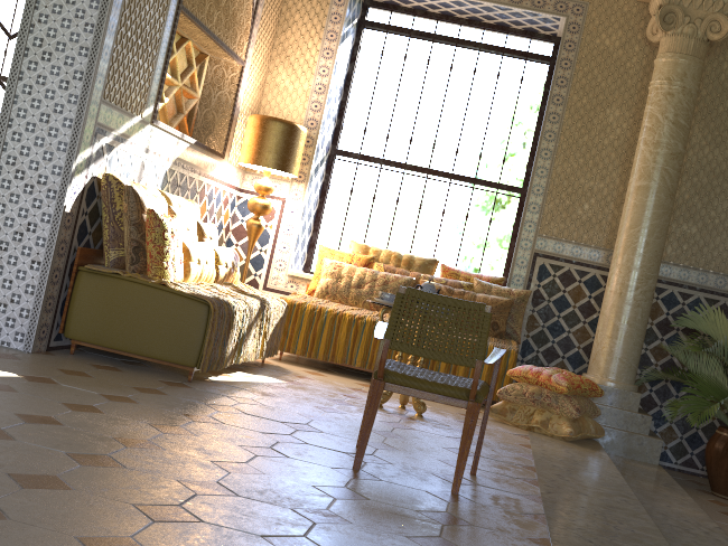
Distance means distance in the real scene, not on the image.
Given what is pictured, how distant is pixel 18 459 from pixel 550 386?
6398mm

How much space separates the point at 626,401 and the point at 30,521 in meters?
8.63

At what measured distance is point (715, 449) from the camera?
10.8m

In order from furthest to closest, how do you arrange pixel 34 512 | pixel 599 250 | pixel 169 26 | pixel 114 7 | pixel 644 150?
pixel 599 250, pixel 644 150, pixel 169 26, pixel 114 7, pixel 34 512

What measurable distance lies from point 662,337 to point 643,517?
5892 mm

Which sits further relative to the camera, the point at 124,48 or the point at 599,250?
the point at 599,250

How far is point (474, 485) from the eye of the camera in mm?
6636

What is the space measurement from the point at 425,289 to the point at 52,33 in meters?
3.99

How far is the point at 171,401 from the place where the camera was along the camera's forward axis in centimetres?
737

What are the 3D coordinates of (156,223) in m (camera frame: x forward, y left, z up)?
(8.57, 1.77, 0.43)

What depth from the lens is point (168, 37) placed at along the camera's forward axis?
9572 mm

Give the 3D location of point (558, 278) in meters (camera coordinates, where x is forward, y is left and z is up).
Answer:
(12.52, -2.47, -0.06)

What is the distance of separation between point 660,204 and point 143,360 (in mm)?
6159

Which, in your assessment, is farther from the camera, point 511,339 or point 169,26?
point 511,339

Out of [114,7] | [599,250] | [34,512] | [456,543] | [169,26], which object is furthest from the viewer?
[599,250]

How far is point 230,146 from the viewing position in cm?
1222

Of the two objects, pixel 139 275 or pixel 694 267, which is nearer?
pixel 139 275

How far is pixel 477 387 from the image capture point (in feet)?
21.5

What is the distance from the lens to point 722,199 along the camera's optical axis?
12258 mm

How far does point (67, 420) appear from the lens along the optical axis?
596cm

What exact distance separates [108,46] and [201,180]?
3.21 meters

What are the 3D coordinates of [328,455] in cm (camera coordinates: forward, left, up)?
(657, 23, -121)

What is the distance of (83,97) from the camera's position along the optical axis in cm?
813
